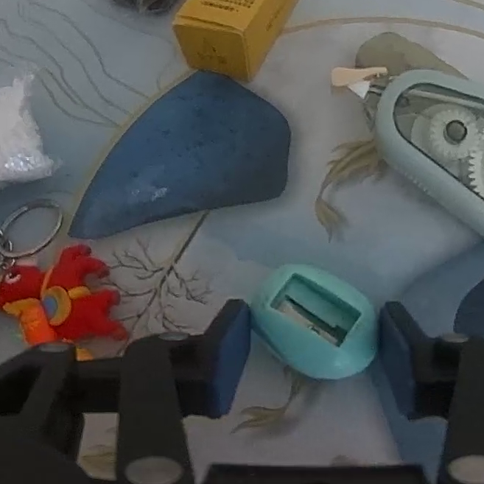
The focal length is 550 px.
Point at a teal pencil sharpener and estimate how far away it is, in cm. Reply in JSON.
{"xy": [311, 316], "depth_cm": 14.1}
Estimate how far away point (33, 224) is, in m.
0.195
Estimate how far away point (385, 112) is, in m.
0.183
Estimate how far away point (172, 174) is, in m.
0.206
